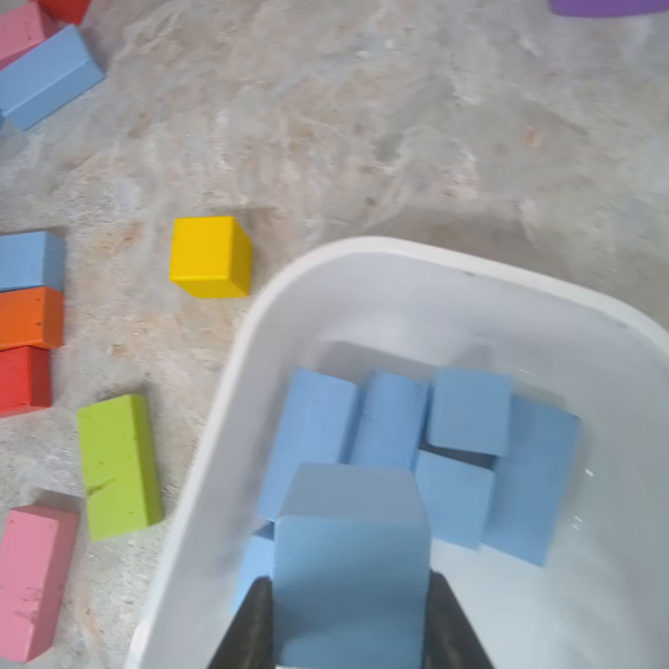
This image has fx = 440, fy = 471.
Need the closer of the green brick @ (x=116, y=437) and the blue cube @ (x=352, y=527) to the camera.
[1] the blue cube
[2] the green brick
[1]

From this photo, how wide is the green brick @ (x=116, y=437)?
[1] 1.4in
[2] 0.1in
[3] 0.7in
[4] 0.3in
[1]

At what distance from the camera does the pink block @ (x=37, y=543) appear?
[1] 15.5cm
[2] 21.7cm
[2]

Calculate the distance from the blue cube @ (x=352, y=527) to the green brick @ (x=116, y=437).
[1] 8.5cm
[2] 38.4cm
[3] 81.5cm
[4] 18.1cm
[4]

